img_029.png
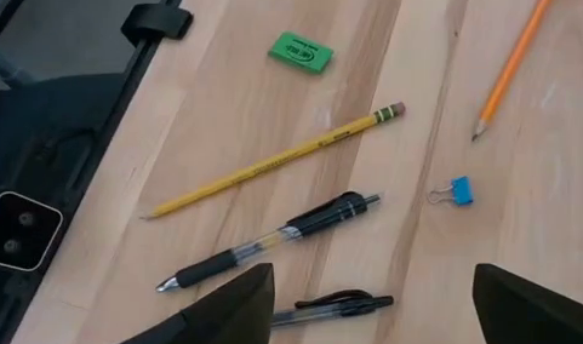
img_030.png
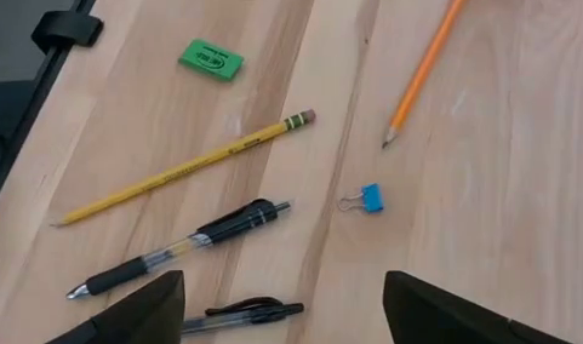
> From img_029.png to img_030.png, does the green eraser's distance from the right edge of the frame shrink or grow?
grow
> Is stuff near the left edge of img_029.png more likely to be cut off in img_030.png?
yes
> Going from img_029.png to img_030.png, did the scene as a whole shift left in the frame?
yes
